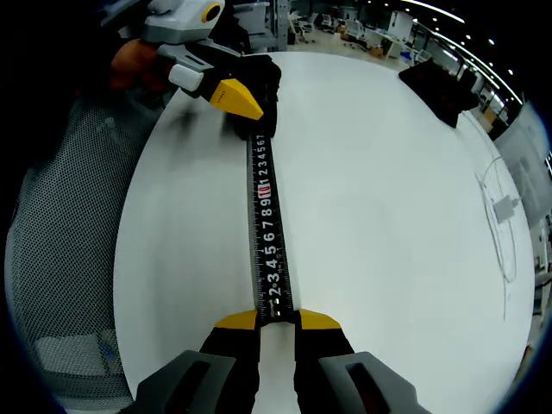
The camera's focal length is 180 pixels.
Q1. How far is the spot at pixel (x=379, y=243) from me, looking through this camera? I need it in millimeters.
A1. Approximately 137 mm.

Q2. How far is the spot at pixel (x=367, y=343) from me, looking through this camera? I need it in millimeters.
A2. Approximately 107 mm.

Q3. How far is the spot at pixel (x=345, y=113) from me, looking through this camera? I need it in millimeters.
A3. Approximately 196 mm.

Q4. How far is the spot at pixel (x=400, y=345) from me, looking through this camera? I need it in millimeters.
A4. Approximately 102 mm.

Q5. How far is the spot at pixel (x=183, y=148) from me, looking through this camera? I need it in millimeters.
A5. Approximately 181 mm.

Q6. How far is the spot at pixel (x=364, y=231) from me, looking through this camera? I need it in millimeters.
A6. Approximately 141 mm.

